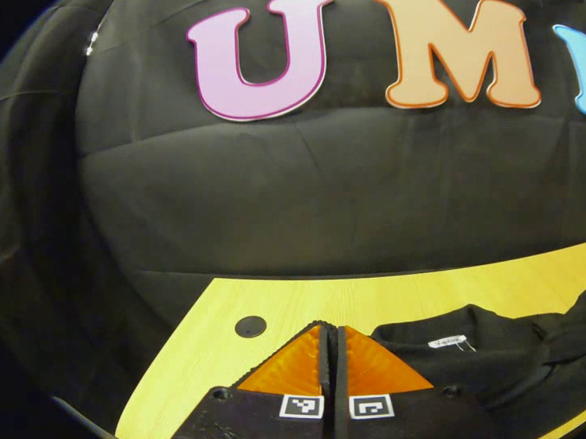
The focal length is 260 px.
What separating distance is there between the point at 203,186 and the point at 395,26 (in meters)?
0.469

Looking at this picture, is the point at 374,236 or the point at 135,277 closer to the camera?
the point at 374,236

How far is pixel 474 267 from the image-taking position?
0.393 meters

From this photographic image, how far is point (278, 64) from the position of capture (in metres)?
0.355

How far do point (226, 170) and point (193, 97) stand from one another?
18.0 centimetres

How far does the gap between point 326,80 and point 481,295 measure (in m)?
0.473

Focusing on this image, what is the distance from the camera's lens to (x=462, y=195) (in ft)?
1.244

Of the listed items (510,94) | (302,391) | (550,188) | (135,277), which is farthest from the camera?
(135,277)

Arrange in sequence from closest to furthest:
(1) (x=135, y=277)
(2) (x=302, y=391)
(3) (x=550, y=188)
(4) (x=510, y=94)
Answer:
(2) (x=302, y=391)
(4) (x=510, y=94)
(3) (x=550, y=188)
(1) (x=135, y=277)

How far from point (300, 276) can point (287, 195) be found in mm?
197

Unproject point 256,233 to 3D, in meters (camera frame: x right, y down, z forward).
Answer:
(-0.070, 0.031, 0.484)

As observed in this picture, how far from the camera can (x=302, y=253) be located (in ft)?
1.606

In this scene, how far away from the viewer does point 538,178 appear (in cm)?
32.7

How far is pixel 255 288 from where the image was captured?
1.509 feet

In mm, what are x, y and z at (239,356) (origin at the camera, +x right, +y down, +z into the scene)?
(-79, 207, 294)

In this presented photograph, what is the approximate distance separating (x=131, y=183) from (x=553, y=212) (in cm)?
96.1

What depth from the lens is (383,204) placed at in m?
0.414

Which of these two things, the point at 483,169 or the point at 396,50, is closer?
the point at 396,50

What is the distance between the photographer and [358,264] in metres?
0.482

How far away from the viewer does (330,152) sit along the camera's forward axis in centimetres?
39.0

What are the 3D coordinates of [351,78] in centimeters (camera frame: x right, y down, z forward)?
(8.3, -25.0, 33.5)

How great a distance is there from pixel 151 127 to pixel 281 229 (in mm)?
366

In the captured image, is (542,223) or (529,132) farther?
(542,223)
